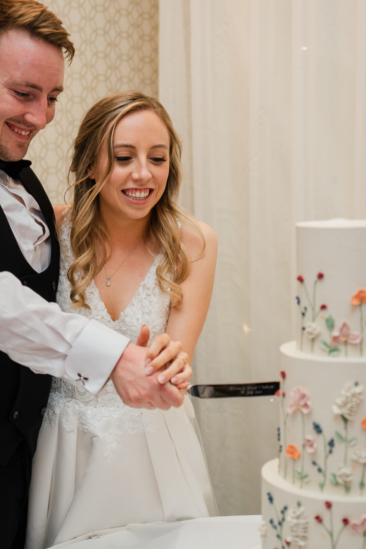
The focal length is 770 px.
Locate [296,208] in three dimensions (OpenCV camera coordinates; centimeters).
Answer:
(35, -20, 243)

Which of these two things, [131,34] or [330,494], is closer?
[330,494]

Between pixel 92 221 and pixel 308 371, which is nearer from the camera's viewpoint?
pixel 308 371

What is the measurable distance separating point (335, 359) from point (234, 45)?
1.78m

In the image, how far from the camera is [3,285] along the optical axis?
1425 mm

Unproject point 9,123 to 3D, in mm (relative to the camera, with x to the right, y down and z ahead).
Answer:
(-390, -340, 1723)

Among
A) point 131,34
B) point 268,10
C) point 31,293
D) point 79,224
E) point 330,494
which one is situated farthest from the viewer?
point 131,34

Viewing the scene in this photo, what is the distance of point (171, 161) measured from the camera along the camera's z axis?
83.8 inches

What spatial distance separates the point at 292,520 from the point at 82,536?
65cm

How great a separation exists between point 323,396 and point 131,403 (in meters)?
0.43

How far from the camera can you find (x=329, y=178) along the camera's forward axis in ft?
7.96

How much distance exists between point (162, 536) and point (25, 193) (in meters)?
0.89

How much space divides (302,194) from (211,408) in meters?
0.85

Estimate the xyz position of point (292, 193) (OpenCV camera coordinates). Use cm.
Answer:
(34, -25, 244)

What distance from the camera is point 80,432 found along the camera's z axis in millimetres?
1870

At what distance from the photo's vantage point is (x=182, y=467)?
1.90 meters

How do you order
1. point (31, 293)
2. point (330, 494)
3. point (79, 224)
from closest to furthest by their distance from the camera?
point (330, 494) → point (31, 293) → point (79, 224)

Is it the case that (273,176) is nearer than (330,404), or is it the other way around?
(330,404)

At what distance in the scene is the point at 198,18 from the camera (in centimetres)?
273

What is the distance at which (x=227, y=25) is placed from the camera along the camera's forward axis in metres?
2.69

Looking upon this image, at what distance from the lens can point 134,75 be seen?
10.2 ft

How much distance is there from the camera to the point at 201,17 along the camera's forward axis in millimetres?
2727

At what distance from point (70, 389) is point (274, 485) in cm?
80
